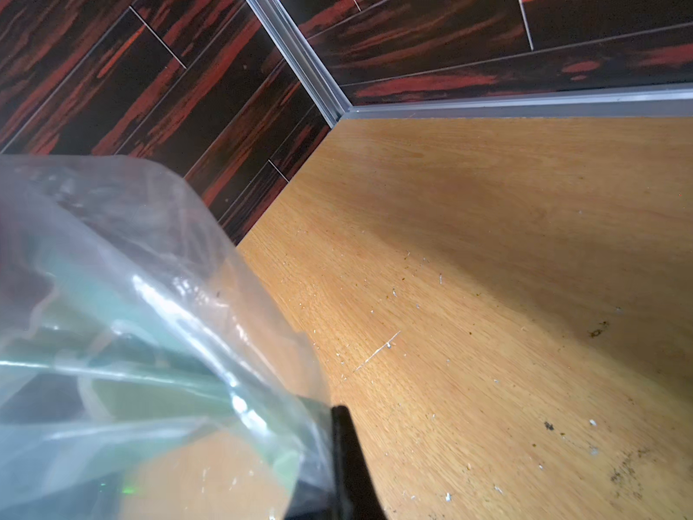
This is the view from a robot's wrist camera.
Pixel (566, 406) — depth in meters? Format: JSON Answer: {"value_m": 0.199}
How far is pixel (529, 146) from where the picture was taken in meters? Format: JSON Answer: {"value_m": 0.329}
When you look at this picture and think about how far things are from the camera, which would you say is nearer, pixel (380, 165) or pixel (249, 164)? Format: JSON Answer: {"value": "pixel (380, 165)"}
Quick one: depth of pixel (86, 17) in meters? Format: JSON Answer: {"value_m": 0.443}
